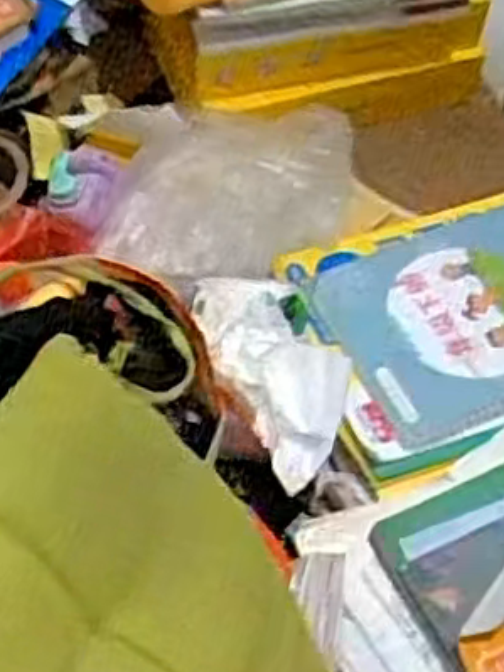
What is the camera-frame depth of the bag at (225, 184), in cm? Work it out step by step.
Edges: (112, 201), (355, 189)
Real span parallel to the image plane: about 21.0 cm
Span in pixels = sqrt((355 - 112)^2 + (201 - 189)^2) = 243 px
Focal length: about 1100 px
Distance from the camera = focal length * real span / span in pixels = 1100 * 21.0 / 243 = 95.1 cm
